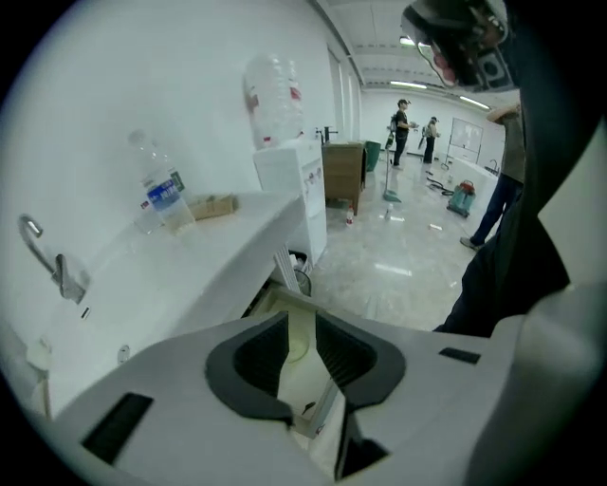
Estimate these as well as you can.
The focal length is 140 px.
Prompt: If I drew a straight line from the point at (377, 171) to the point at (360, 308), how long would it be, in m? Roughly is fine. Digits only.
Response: 3.22

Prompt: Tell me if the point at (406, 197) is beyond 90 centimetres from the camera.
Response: yes

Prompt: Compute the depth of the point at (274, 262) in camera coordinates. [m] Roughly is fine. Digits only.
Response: 0.31

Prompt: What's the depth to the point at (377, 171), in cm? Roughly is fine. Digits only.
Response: 291

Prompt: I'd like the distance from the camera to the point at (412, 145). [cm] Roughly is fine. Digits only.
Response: 380

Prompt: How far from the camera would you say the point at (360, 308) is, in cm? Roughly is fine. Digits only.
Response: 84

